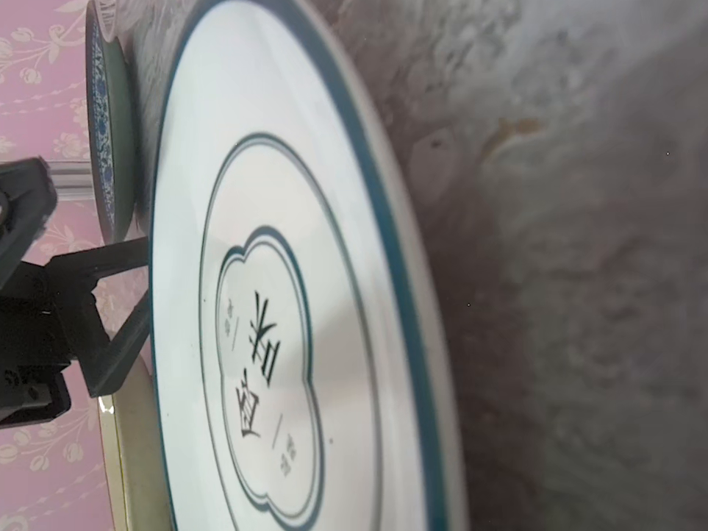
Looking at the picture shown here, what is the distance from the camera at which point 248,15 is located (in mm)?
110

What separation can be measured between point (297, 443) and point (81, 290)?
15.7 centimetres

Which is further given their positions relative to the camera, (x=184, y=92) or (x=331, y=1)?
(x=184, y=92)

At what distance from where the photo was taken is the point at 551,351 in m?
0.068

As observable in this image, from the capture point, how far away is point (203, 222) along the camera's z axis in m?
0.154

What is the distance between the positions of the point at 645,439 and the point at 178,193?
0.150 metres

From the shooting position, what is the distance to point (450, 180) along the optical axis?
80mm

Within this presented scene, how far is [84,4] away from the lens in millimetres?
485

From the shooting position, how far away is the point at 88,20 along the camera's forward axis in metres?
0.331

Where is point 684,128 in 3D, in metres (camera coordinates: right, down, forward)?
(0.029, -0.011, 0.056)

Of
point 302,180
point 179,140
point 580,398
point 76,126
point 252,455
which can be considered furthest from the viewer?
point 76,126

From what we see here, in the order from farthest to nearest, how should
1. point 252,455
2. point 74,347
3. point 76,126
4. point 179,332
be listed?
point 76,126
point 74,347
point 179,332
point 252,455

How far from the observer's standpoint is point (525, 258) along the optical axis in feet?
0.230

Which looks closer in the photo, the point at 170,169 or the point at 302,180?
the point at 302,180

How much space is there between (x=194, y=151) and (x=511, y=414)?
116mm

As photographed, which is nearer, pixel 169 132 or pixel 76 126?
pixel 169 132

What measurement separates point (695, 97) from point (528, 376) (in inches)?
1.28

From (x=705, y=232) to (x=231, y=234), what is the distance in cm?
10.4

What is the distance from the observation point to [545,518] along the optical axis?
6.9 centimetres

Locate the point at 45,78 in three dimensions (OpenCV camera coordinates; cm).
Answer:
(-36.0, -20.7, 53.5)

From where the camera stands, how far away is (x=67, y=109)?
58.4cm

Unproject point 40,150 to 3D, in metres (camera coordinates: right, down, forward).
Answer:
(-0.431, -0.152, 0.621)

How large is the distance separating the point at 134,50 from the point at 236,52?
8.21 inches
